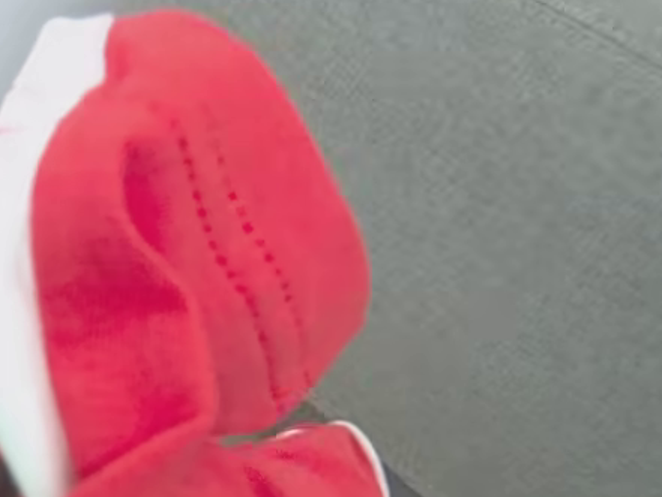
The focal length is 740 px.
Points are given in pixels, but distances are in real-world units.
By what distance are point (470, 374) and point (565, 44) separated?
140 mm

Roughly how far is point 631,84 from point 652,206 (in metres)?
0.045

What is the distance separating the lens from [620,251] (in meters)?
0.321

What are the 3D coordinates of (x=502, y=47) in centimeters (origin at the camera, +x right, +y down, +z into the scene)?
(6.2, -7.7, 32.8)

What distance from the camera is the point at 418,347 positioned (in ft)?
1.216

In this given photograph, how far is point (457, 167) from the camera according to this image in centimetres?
33.8

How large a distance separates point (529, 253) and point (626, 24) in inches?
3.49

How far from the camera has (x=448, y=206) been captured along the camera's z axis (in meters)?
0.343

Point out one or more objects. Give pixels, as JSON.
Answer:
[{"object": "clothing", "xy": [174, 260]}]

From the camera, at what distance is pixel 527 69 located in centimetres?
32.6

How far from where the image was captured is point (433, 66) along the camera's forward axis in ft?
1.100

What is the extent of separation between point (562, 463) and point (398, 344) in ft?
0.276

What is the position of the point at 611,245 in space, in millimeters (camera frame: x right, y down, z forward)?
(100, 0, 322)

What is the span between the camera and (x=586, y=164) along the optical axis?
32.1 centimetres

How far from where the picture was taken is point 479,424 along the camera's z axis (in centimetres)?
37.0
